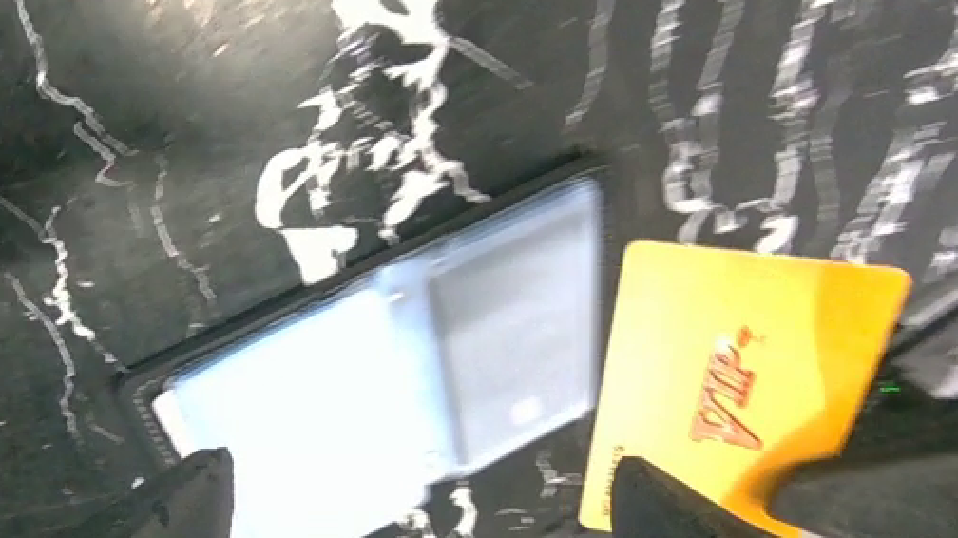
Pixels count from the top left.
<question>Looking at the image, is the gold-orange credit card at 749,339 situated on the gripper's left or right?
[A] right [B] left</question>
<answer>A</answer>
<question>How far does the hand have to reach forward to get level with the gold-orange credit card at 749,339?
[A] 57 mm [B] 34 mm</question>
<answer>B</answer>
